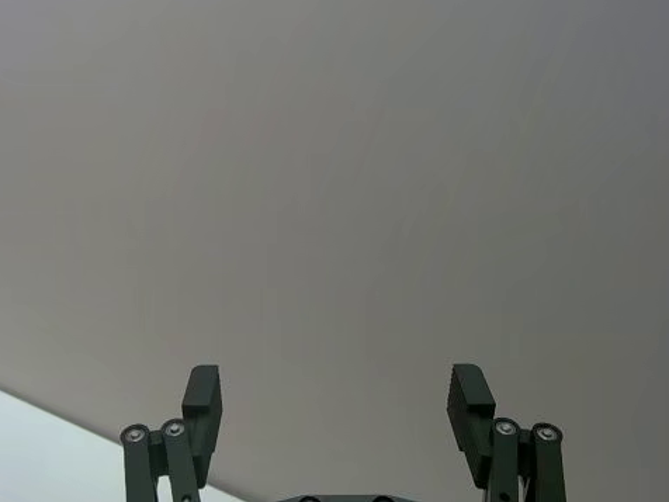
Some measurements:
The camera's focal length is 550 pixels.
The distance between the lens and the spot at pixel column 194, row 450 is 15 centimetres.
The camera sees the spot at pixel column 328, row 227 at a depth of 35 centimetres.
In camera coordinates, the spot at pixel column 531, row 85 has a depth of 28 centimetres.
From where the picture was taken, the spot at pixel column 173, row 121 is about 37 centimetres away.
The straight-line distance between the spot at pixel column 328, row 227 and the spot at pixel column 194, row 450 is 21 centimetres.
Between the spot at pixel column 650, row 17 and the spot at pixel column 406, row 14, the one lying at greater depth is the spot at pixel column 406, row 14.
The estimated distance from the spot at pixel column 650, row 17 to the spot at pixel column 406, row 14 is 11 centimetres.
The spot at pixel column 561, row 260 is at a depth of 30 centimetres.
